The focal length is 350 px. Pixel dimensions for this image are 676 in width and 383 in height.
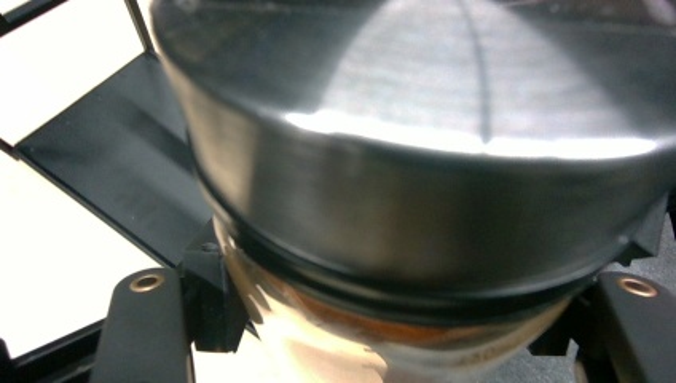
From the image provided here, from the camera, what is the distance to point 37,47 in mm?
486

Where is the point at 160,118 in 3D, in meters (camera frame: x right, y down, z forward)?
(-0.243, -0.099, 0.474)

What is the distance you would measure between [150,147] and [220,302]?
449 millimetres

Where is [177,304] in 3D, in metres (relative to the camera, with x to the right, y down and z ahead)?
(-0.028, 0.020, 0.061)

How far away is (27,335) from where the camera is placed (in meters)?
0.372

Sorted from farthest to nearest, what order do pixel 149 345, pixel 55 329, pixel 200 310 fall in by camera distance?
pixel 55 329, pixel 200 310, pixel 149 345

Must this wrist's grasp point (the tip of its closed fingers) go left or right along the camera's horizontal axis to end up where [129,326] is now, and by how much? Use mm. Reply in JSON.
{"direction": "left", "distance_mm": 43}

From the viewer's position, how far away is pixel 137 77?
491 mm

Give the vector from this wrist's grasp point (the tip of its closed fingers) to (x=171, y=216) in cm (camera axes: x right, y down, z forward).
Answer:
(-21.5, 2.5, 31.7)

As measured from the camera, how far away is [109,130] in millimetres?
453

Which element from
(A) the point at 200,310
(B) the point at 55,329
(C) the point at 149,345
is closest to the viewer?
(C) the point at 149,345

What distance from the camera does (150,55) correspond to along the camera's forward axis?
1.670 feet

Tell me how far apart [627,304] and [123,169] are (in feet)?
1.635

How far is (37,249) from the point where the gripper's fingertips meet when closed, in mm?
463

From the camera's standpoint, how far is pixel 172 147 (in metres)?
0.463

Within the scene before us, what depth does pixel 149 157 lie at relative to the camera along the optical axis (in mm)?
451

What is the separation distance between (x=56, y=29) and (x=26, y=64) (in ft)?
0.224

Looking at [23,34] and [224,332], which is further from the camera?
[23,34]

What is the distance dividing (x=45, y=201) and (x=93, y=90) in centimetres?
16.2

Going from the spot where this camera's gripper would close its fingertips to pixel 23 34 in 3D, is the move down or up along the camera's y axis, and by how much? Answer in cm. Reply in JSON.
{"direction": "up", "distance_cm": 22.8}

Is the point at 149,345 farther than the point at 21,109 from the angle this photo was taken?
No

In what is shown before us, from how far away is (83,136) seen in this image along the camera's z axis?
443 millimetres

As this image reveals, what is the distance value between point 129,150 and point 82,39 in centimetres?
20.7

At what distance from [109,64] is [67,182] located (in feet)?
0.629

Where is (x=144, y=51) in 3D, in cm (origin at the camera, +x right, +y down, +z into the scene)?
(-28.6, -20.7, 51.0)

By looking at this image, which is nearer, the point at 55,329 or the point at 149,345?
the point at 149,345

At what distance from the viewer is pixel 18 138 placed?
1.440 ft
